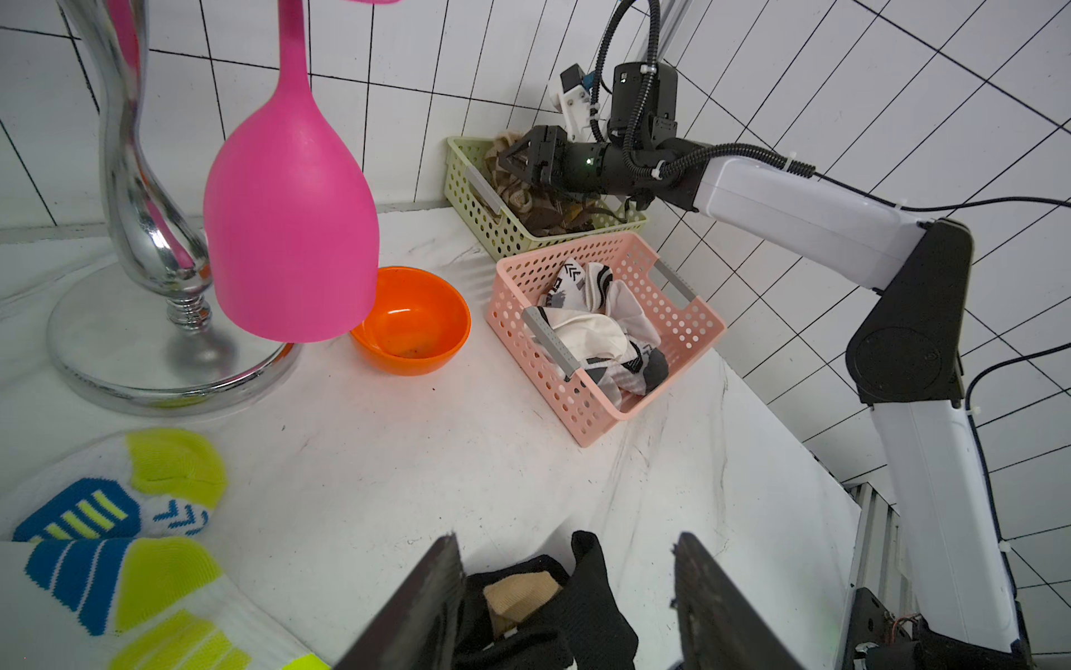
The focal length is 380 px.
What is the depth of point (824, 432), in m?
0.631
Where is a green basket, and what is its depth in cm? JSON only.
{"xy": [500, 231], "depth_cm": 50.2}
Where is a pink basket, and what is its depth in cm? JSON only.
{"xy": [689, 329], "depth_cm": 57.0}
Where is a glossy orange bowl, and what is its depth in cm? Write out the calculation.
Location: (410, 336)
Endpoints: (391, 373), (436, 275)
Apparent span = √((436 - 391)² + (373 - 275)²) = 108 px
Physical span ≈ 10.9 cm
Distance from the camera = focal length · physical span / apparent span = 380 · 10.9 / 108 = 38.4 cm
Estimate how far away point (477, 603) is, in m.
0.259
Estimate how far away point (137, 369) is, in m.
0.262
